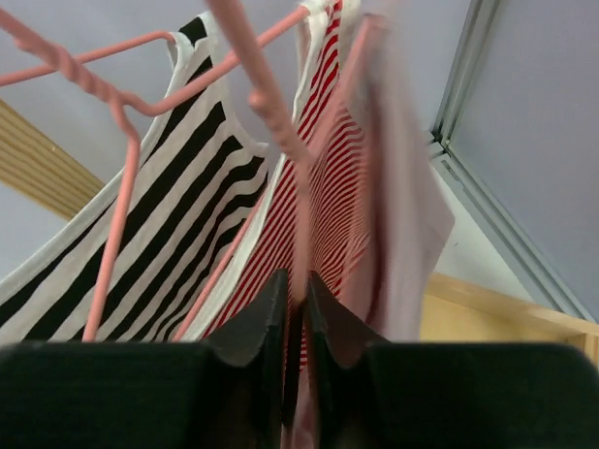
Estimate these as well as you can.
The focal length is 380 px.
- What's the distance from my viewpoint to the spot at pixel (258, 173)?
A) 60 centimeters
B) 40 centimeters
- B) 40 centimeters
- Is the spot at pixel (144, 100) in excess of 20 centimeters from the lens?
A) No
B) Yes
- B) Yes
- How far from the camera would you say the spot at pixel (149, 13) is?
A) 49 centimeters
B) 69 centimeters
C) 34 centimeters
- C) 34 centimeters
